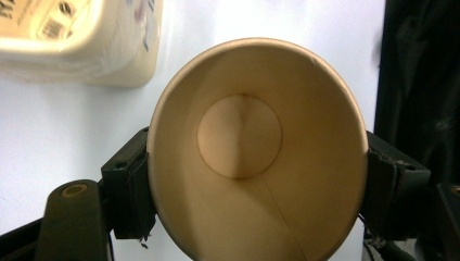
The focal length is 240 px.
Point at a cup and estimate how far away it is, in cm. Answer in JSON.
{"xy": [255, 158], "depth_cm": 15.5}
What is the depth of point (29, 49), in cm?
13.1
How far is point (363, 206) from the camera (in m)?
0.079
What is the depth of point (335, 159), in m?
0.087
